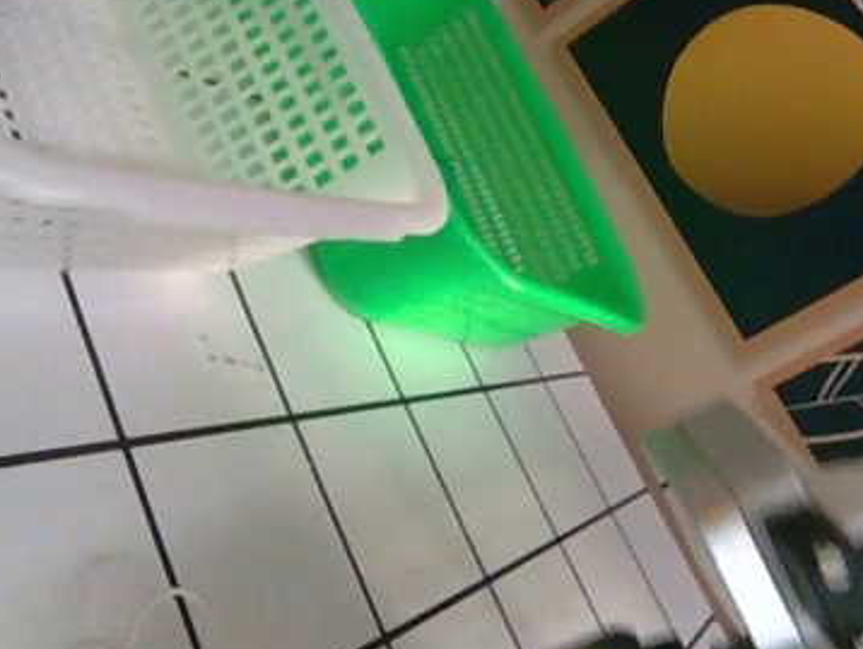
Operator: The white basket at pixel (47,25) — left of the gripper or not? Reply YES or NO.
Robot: YES.
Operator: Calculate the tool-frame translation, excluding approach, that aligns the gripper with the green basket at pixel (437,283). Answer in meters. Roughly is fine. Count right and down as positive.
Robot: [0.01, 0.17]
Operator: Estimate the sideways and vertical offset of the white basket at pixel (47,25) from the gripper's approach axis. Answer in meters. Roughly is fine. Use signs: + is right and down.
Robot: [-0.17, 0.04]
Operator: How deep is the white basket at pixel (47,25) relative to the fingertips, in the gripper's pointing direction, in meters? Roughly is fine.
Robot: 0.35
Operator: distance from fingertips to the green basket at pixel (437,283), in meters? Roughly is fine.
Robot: 0.38
